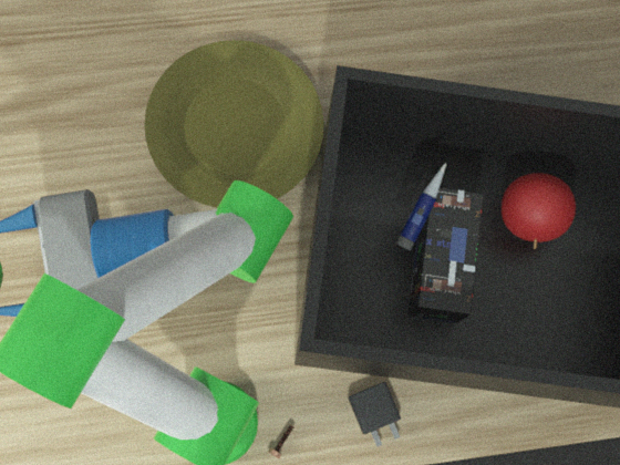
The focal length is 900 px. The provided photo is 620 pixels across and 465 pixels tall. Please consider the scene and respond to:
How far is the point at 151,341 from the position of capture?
1.032 m

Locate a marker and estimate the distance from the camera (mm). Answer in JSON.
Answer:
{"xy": [421, 212], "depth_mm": 985}

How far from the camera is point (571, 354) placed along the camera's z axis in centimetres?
104.7

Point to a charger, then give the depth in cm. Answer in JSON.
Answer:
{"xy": [375, 411], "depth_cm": 100.5}

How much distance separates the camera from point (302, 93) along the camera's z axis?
1095 millimetres

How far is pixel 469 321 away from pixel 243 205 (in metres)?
0.339

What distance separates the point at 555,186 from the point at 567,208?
0.029 m

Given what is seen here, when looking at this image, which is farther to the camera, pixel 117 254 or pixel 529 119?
pixel 529 119

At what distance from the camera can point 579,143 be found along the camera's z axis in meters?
1.024

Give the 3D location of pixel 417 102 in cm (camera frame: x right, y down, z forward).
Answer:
(11.7, -14.1, 97.0)

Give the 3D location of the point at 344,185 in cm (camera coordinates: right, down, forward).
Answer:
(4.2, -5.7, 108.1)

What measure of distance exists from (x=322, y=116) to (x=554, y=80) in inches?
11.81

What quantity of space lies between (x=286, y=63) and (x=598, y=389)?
0.529 m

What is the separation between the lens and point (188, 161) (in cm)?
107.5

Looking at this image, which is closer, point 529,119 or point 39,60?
point 529,119

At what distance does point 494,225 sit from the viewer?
1.078 metres

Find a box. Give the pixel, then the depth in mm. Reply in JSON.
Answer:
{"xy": [446, 258], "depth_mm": 987}

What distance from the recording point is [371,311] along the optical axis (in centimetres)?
104.8

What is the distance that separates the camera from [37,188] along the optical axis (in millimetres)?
1067

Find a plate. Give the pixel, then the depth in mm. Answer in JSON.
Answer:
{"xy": [233, 121], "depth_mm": 1092}

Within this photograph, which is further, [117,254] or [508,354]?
[508,354]
